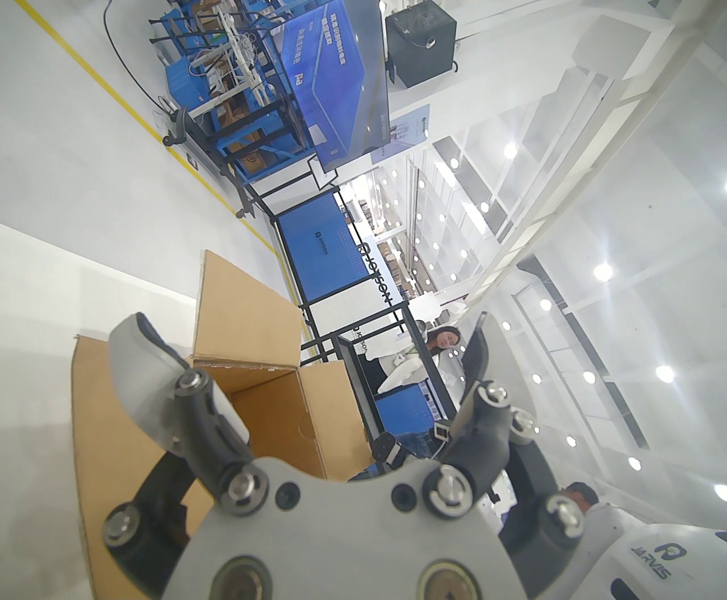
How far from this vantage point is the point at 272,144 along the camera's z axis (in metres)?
2.642

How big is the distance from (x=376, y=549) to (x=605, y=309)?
6.281 metres

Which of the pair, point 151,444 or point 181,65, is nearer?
point 151,444

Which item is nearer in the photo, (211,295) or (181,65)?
(211,295)

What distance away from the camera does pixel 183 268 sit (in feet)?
5.116

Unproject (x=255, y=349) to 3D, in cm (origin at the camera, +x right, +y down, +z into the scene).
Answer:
(-12.8, 6.2, 37.7)

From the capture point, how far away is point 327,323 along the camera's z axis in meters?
3.333

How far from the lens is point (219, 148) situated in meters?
2.470

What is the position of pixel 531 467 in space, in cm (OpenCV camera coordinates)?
(5.1, 4.5, 7.2)

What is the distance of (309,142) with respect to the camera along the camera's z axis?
2643 millimetres

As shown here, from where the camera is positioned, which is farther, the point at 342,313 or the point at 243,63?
the point at 342,313

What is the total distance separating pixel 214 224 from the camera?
2161mm

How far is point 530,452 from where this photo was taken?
0.075 m

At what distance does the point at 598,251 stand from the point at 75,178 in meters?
6.301

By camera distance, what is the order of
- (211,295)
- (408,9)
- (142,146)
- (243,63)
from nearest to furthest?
1. (211,295)
2. (142,146)
3. (243,63)
4. (408,9)

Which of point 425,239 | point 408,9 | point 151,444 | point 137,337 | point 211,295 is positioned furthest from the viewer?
point 425,239

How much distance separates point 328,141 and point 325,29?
804 mm

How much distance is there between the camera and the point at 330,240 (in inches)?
140.30

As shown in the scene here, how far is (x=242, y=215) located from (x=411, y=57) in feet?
8.207

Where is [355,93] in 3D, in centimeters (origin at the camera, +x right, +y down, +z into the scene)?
(5.8, -173.1, 217.0)

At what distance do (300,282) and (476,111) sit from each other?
3.287 metres

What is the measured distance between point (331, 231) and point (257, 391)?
3250 millimetres

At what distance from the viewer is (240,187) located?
2.844 m
